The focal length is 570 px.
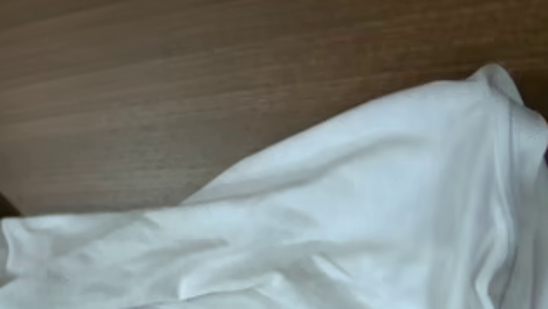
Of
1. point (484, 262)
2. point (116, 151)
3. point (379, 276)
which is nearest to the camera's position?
point (484, 262)

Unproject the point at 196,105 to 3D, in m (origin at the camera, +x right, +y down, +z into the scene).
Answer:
(-0.046, -0.028, 0.334)

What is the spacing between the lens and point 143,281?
329 mm

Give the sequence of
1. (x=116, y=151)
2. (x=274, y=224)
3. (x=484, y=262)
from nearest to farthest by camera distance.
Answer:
(x=484, y=262) → (x=274, y=224) → (x=116, y=151)

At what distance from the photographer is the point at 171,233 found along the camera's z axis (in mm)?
332

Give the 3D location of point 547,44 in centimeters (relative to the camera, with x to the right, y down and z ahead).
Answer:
(12.1, -4.8, 25.5)

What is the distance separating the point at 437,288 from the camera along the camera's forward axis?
0.823 feet

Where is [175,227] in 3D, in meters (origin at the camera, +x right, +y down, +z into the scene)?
(-0.058, 0.043, 0.331)

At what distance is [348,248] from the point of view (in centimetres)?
28.2

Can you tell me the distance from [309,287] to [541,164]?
124mm

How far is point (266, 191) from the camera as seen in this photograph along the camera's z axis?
30.7cm

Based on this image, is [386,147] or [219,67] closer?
[386,147]

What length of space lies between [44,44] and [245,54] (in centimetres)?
16.3

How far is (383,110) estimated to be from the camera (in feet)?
0.886

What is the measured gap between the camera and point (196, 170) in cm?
33.1

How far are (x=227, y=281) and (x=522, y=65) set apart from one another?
184mm

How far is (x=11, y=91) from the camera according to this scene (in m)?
0.408

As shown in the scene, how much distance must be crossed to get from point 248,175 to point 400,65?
3.92 inches

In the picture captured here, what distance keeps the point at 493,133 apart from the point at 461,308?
0.250 feet

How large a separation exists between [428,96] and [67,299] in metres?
0.249

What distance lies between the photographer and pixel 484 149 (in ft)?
0.780

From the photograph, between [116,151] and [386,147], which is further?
[116,151]

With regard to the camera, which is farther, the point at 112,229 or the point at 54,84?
the point at 54,84
